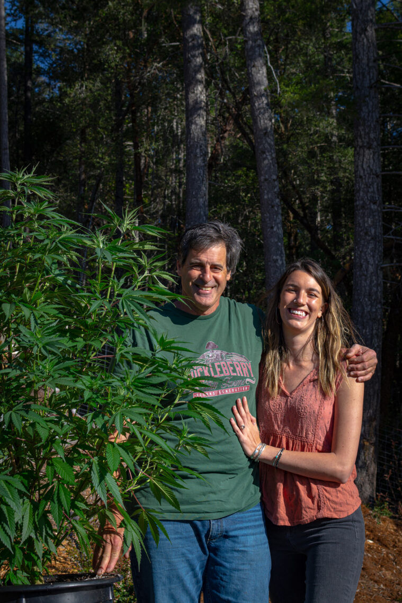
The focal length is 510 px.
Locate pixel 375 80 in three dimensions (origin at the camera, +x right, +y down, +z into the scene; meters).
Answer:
(2.64, -3.34, 7.62)

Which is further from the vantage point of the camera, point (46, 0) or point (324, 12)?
point (46, 0)

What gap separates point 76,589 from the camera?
1648 mm

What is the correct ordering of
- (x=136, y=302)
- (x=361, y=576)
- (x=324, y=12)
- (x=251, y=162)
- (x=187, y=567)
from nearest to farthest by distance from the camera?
(x=136, y=302) < (x=187, y=567) < (x=361, y=576) < (x=324, y=12) < (x=251, y=162)

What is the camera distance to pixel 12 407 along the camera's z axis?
59.3 inches

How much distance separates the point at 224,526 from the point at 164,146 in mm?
14559

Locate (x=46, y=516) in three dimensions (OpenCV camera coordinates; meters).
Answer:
(-0.46, 0.65, 1.52)

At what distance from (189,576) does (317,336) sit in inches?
46.1

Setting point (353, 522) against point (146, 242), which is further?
point (353, 522)

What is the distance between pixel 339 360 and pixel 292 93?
1078cm

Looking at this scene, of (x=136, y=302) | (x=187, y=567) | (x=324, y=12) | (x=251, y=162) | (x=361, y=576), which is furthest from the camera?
(x=251, y=162)

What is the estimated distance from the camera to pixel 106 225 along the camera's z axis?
5.74ft

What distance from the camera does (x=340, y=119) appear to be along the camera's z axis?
8.45m

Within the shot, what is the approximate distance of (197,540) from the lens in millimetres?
2082

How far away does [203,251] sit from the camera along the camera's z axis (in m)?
2.30

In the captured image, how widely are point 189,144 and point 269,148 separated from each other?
1391 millimetres

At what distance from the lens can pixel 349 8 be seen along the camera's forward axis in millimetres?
11414

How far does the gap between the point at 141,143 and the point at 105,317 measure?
14402 millimetres

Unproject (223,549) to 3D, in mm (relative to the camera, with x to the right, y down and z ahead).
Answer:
(92, 1028, 2092)

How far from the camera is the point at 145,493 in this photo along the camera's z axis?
206cm

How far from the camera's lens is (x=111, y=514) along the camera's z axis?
174 cm

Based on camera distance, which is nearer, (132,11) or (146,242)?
(146,242)

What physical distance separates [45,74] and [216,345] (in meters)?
20.1
